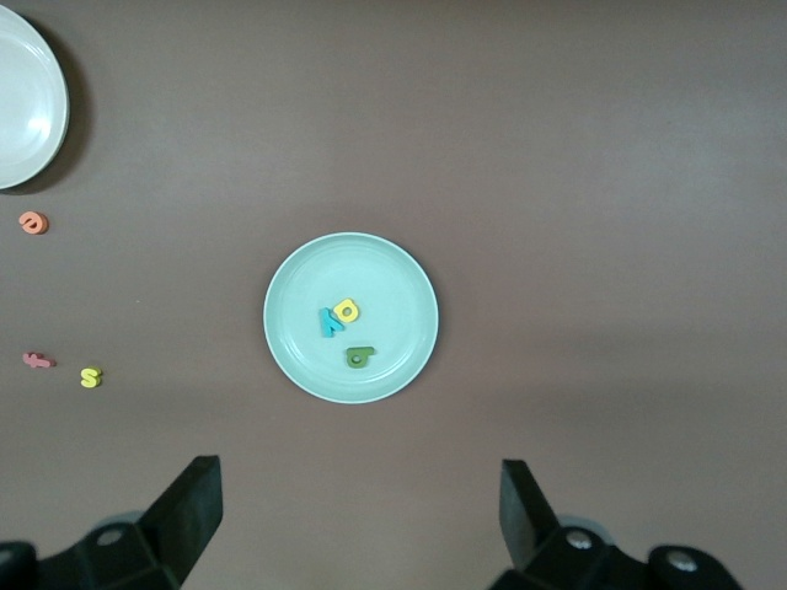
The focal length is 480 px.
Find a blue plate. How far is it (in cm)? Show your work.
Pixel: (321, 350)
Endpoints: (263, 317), (438, 317)
Span in the image = 438 − 263 = 175 px
Physical span ≈ 20.0 cm
Depth = focal length × physical span ÷ span in the image = 480 × 20.0 ÷ 175 = 54.9 cm
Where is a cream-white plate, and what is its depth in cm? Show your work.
Pixel: (33, 92)
Endpoints: (34, 30), (34, 175)
Span in the image = 175 − 30 = 145 px
Physical span ≈ 15.4 cm
Depth = focal length × physical span ÷ span in the image = 480 × 15.4 ÷ 145 = 51.0 cm
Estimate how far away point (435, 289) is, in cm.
55.9
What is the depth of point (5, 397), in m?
0.592
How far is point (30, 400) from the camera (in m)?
0.592
